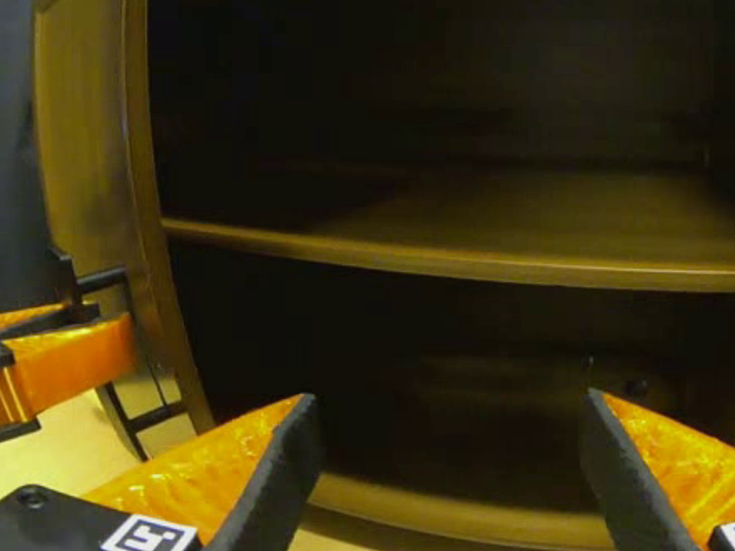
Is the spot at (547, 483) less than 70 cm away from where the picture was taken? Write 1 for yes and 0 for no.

1

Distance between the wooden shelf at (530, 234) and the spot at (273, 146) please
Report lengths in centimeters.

44.3 cm

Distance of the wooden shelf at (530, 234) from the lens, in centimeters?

31.6 cm

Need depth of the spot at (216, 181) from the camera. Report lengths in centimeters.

52.5 cm

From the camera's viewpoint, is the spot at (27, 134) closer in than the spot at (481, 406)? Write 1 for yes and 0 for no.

0

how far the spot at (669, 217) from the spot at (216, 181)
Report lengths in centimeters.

42.0 cm

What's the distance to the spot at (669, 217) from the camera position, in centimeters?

31.8 cm

